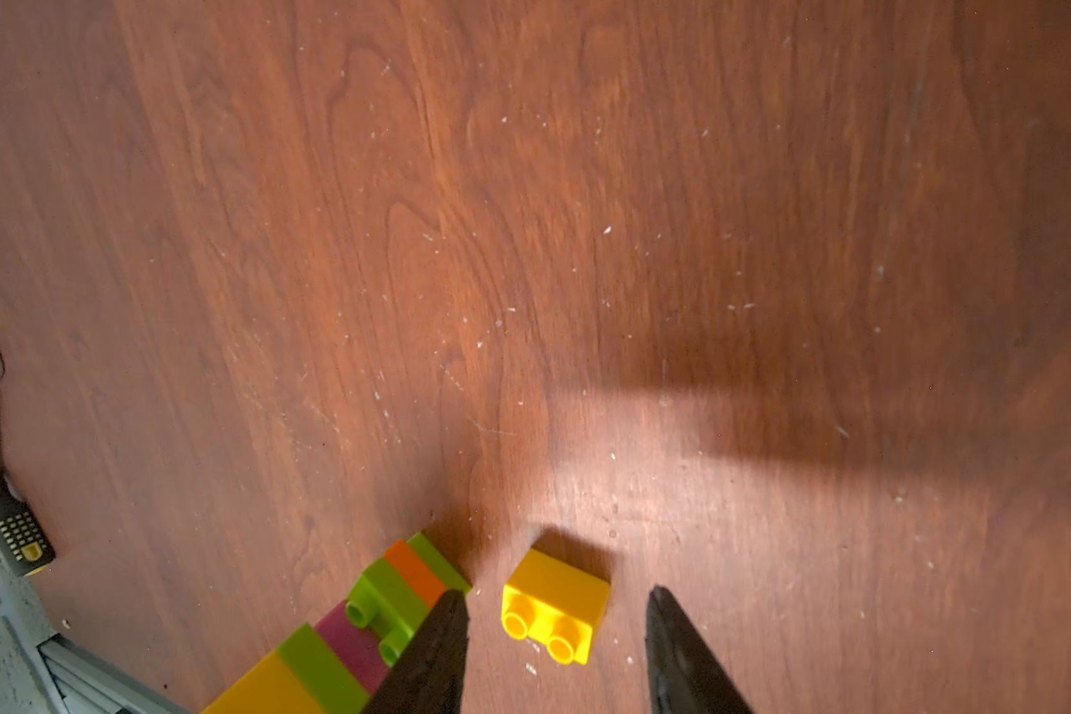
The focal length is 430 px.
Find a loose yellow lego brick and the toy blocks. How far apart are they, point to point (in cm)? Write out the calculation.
Loose yellow lego brick: at (555, 616), depth ~ 13.4 cm
Toy blocks: at (339, 658), depth ~ 13.5 cm
Offset across the image ~ 7.0 cm
Depth offset = 13.5 - 13.4 = 0.1 cm
Distance = sqrt(offset across the image**2 + depth offset**2) = sqrt(7.0**2 + 0.1**2) = 7.0 cm
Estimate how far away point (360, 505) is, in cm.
19.0
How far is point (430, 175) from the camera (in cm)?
13.2
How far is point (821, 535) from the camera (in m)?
0.112
